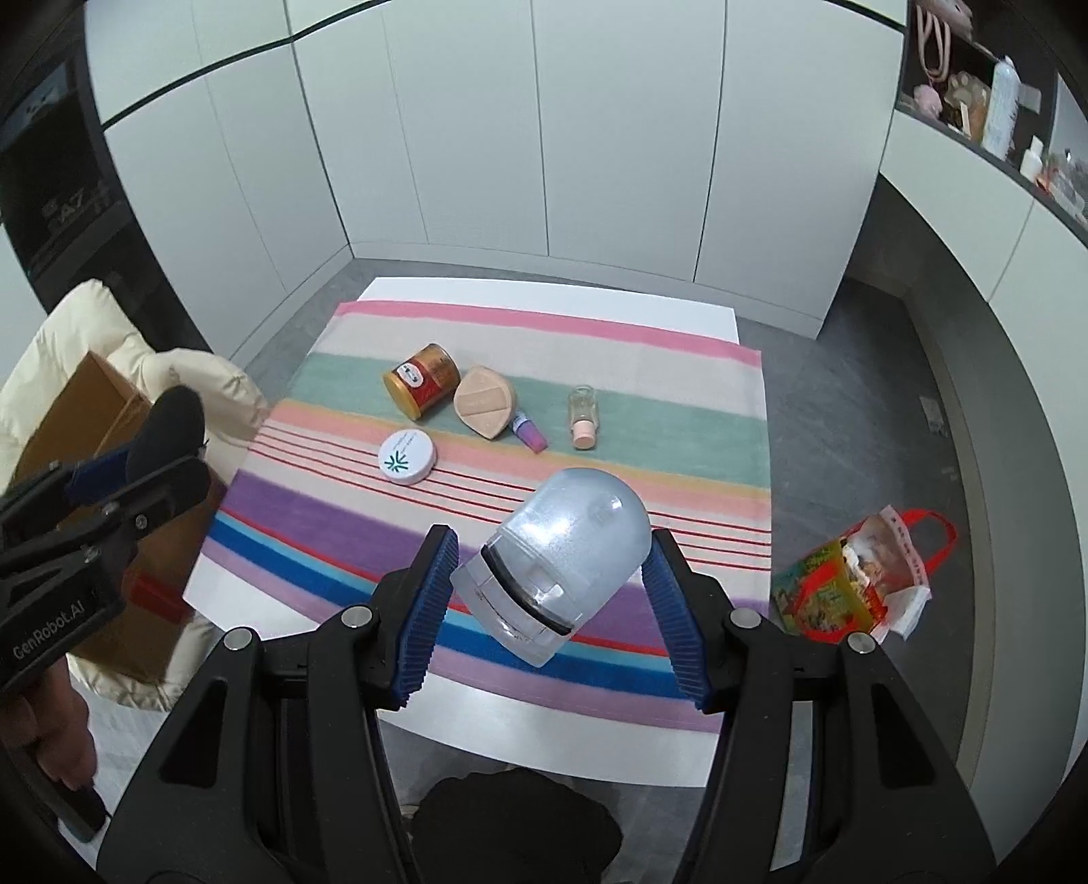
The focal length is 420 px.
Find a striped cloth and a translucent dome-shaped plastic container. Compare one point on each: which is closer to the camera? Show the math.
Striped cloth: pixel (307, 526), depth ≈ 35.5 cm
Translucent dome-shaped plastic container: pixel (576, 541), depth ≈ 10.7 cm
Compare the depths: 10.7 < 35.5
Closer to the camera: translucent dome-shaped plastic container
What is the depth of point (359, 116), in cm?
101.1
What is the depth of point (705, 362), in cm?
45.5
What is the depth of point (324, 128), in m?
1.07
